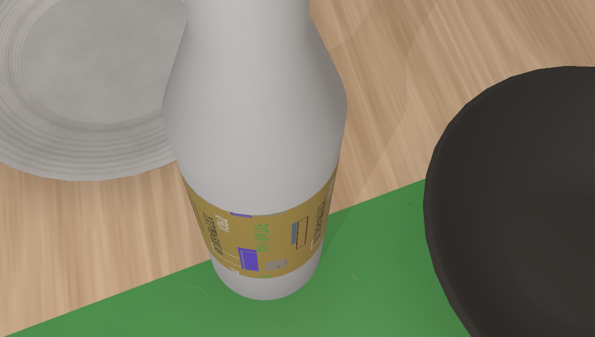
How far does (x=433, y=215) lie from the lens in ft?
0.92

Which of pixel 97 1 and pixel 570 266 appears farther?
pixel 97 1

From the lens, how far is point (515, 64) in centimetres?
36.9

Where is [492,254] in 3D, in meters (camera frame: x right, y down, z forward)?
(0.104, 0.046, 0.305)

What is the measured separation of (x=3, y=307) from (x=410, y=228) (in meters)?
0.22

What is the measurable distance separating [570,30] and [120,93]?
29.5 centimetres

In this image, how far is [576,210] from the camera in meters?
0.32

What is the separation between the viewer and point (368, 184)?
12.89 inches

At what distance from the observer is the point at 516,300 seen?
0.29 metres

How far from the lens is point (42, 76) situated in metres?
0.35

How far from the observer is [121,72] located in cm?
35.4

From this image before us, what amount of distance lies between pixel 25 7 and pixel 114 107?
0.10m

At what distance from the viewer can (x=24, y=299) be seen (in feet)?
0.96

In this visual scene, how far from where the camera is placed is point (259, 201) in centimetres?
18.3

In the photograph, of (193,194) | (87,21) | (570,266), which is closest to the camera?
(193,194)

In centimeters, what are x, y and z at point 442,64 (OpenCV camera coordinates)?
(9.3, -6.7, 36.8)

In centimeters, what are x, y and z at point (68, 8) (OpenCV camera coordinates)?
(-15.0, -10.5, 37.6)

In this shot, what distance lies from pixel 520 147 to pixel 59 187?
260mm

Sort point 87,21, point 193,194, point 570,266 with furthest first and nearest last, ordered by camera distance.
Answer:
point 87,21 > point 570,266 > point 193,194

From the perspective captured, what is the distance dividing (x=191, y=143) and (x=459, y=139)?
176mm

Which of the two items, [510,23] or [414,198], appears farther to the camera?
[510,23]

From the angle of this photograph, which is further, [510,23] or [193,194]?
[510,23]

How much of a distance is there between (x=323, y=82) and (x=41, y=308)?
0.21m
